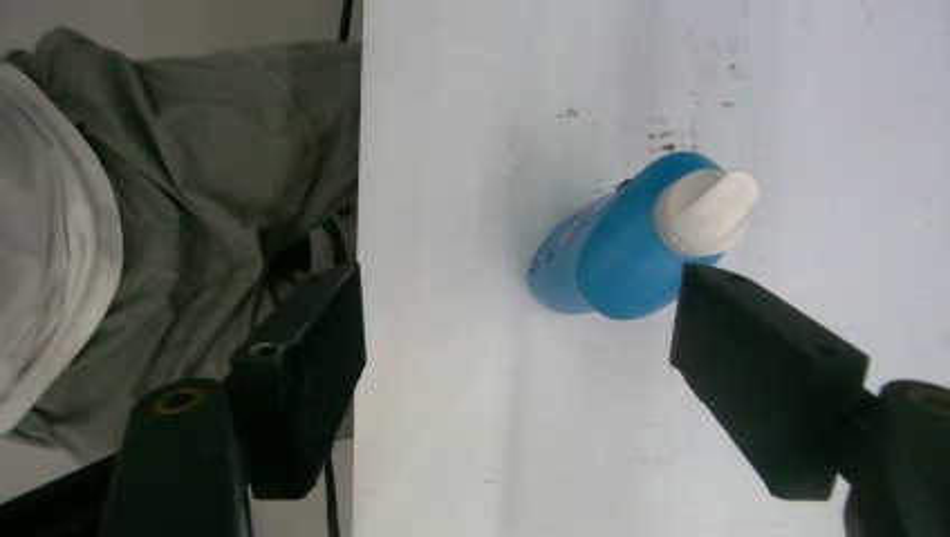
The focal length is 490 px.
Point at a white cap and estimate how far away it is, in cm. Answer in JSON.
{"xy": [706, 202], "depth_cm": 17.4}
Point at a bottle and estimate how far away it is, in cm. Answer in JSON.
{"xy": [671, 218], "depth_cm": 18.4}
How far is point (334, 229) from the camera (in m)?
0.557
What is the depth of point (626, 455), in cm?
36.4
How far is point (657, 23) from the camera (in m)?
0.385
